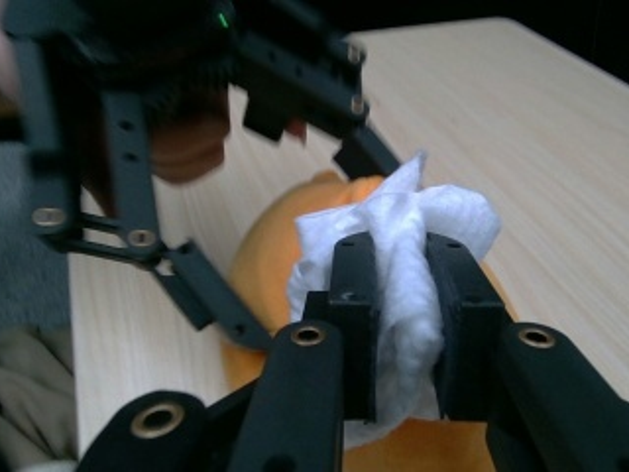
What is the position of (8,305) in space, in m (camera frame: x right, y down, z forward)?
(-0.723, 0.166, 1.082)

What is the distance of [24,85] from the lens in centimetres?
12.6

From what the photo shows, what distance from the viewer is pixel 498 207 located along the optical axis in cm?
32.5

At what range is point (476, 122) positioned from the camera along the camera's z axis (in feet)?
1.35

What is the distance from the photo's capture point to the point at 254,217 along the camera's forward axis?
12.54 inches

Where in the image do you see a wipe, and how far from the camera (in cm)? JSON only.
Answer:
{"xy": [400, 262], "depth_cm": 8.8}

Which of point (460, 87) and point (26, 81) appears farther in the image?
point (460, 87)

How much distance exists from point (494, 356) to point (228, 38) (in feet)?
0.43

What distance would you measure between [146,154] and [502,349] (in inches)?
4.45

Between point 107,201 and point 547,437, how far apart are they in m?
0.15

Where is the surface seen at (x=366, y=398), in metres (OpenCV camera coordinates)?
(0.009, 0.028, 0.072)

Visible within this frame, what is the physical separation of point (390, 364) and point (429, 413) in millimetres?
14

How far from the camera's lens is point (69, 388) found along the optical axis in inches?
13.15

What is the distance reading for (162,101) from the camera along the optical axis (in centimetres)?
14.5

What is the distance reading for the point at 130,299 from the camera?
26.6cm

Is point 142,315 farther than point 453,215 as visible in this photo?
Yes

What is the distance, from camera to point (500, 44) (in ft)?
1.80

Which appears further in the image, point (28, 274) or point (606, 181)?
point (28, 274)
